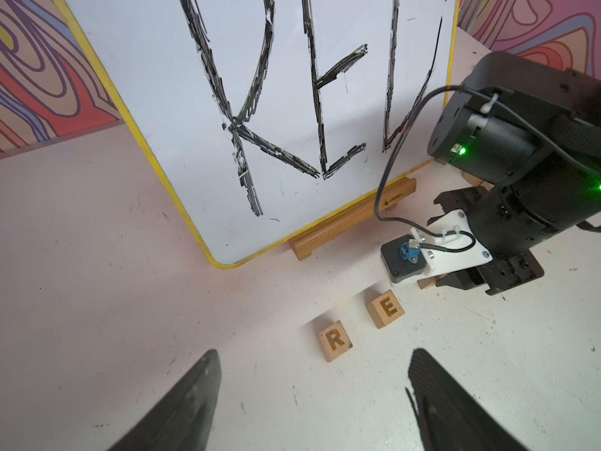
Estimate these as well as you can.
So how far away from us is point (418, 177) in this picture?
41.9 cm
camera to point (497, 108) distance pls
15.5 cm
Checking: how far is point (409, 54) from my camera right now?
27.0 cm
